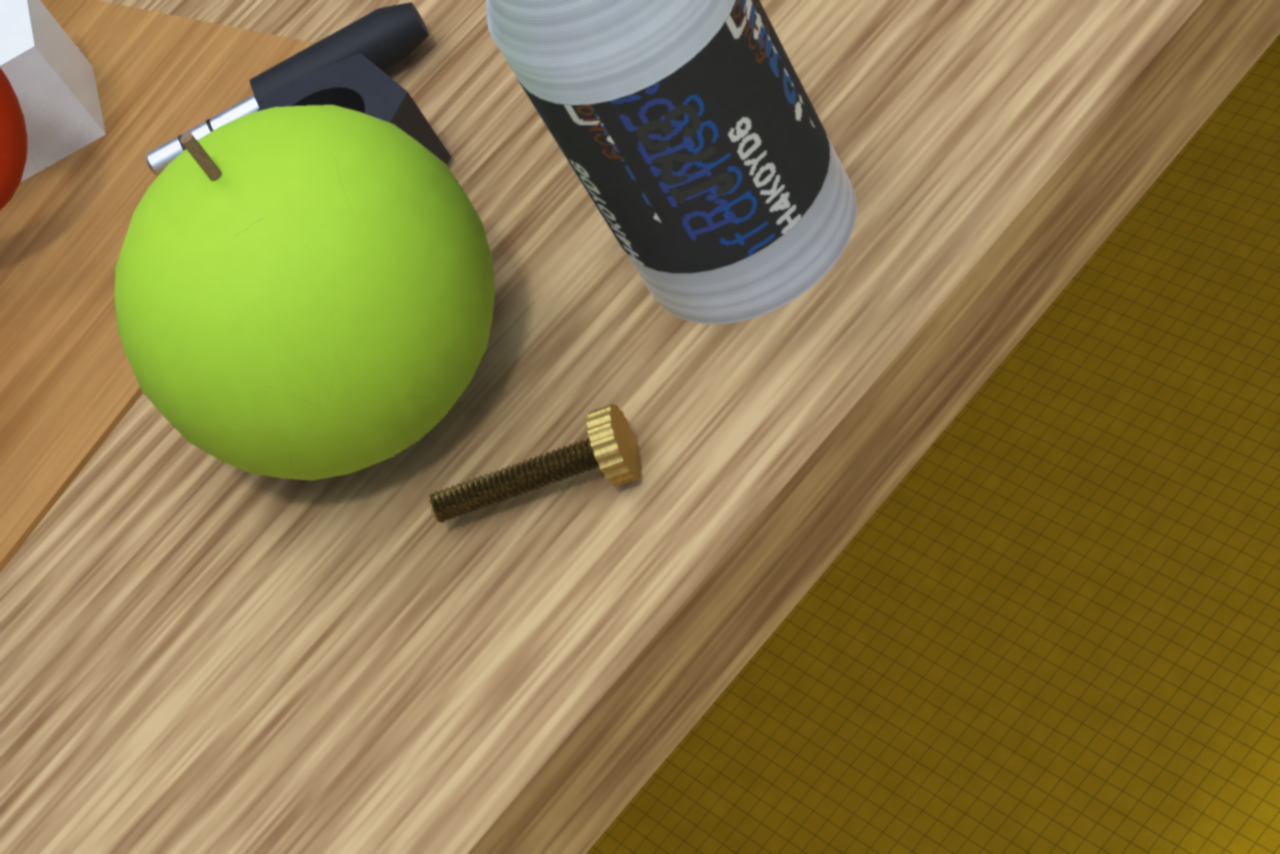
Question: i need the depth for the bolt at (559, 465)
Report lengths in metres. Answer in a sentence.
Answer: From where the picture was taken, the bolt at (559, 465) is about 0.436 meters away.

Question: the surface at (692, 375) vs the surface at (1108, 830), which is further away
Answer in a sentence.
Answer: Ranking the surface at (692, 375) and the surface at (1108, 830) by depth, the farther comes out as the surface at (1108, 830).

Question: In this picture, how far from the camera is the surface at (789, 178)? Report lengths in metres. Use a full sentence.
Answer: The camera's distance to the surface at (789, 178) comes out to 0.434 meters.

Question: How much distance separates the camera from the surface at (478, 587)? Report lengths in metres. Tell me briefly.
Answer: The depth at the surface at (478, 587) is 0.438 meters.

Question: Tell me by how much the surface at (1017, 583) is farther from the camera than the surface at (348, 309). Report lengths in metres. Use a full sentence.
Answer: The distance from the camera to the surface at (1017, 583) minus the distance to the surface at (348, 309) comes out to 0.896 meters.

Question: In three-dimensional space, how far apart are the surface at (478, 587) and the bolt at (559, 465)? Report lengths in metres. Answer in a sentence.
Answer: The 3D distance between the surface at (478, 587) and the bolt at (559, 465) comes to 0.027 meters.

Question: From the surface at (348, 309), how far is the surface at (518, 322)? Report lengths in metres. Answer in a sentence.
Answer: The estimated distance from the surface at (518, 322) to the surface at (348, 309) is 0.060 meters.

